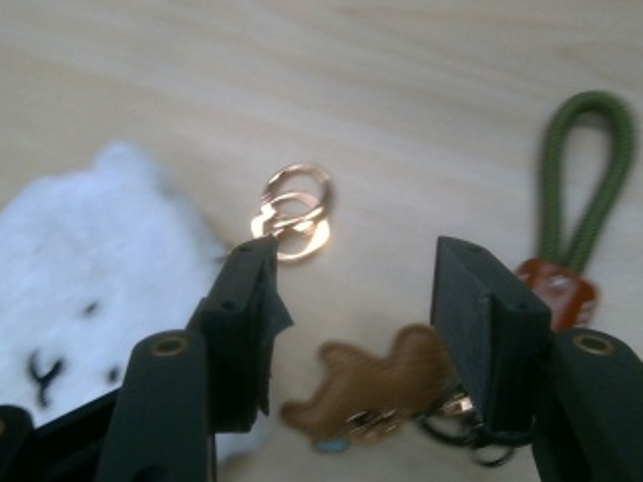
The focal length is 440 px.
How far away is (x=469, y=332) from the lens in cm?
8.4

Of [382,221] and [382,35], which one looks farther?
[382,35]

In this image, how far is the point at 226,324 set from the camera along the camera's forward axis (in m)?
0.073

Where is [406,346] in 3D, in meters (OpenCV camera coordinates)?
(0.029, 0.036, 0.149)

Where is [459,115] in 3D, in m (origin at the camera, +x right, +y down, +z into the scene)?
(0.056, -0.051, 0.177)

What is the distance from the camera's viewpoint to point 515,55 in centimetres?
17.9

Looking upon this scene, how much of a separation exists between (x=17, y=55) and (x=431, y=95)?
0.761 ft

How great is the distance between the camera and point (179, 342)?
6.9 centimetres

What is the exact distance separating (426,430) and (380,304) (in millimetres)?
45

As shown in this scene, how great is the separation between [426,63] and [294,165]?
7.2cm

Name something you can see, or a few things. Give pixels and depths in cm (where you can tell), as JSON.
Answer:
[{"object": "gold rings", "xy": [294, 213]}, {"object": "plush", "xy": [73, 292], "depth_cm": 16.5}, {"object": "brown bear-shaped charm", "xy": [374, 386], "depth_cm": 14.5}]

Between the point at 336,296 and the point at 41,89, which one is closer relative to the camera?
the point at 336,296

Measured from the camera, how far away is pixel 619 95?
16.5 cm

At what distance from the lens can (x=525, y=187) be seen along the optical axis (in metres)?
0.163

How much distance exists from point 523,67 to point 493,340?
144 mm

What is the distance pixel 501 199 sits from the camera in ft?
0.536

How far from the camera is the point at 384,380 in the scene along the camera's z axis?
145mm

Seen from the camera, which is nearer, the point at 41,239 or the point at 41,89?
the point at 41,239
